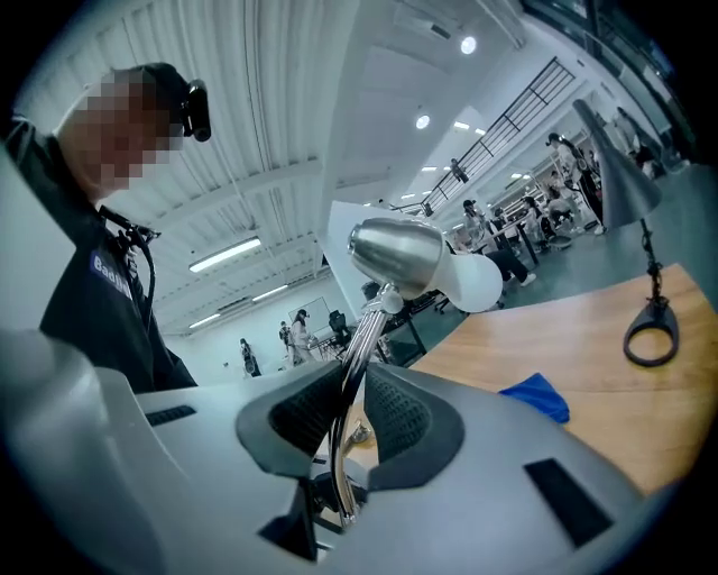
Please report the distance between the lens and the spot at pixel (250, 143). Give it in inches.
46.0 inches
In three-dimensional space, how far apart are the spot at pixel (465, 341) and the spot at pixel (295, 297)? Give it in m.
4.550 meters
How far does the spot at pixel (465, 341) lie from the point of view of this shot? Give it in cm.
65.4 centimeters
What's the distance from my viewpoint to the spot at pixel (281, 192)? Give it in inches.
79.9 inches
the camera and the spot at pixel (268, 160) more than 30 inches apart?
yep
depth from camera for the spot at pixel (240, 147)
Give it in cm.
114.8 centimeters
